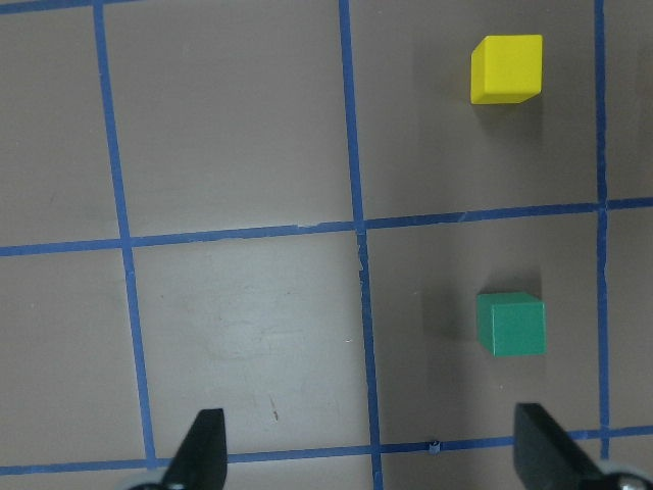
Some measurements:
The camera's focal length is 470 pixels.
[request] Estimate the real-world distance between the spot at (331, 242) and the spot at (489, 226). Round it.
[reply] 16 centimetres
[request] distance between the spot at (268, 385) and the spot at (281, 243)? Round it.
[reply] 15 centimetres
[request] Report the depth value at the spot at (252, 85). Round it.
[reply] 47 centimetres
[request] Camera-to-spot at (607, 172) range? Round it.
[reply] 47 centimetres
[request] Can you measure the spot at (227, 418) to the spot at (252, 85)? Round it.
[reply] 35 centimetres
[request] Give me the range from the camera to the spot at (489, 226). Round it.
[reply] 48 centimetres
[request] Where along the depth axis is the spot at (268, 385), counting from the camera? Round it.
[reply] 50 centimetres
